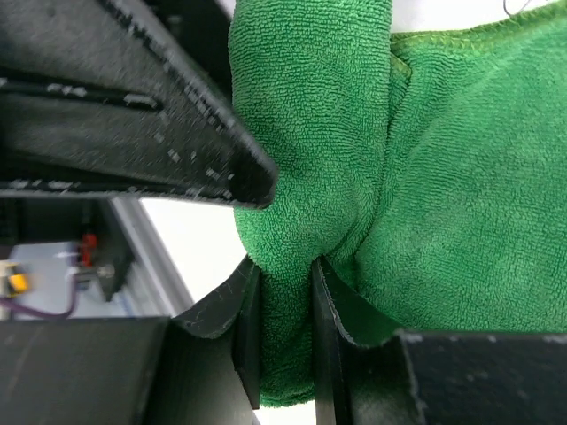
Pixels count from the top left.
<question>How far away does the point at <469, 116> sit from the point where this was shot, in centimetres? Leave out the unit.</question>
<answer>11.3</answer>
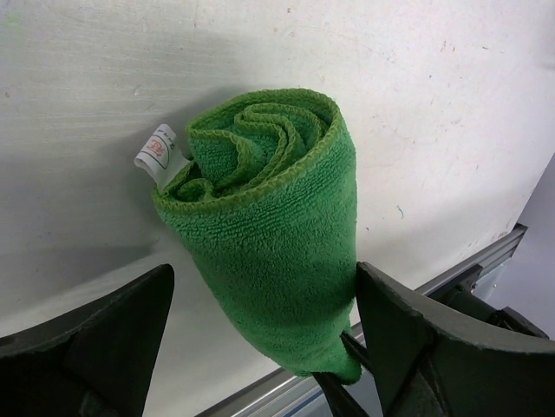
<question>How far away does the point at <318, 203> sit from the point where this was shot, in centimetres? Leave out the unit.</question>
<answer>10.1</answer>
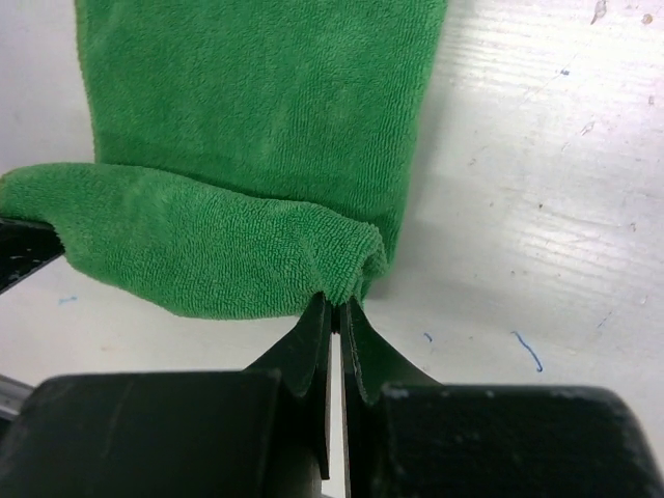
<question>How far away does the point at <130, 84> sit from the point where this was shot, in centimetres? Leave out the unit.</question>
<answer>17.6</answer>
